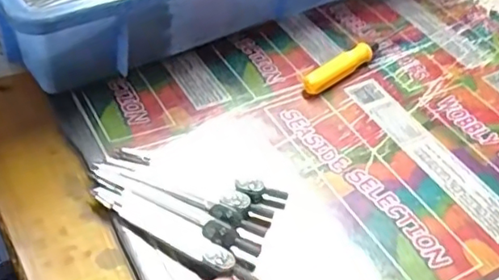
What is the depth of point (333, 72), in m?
0.45
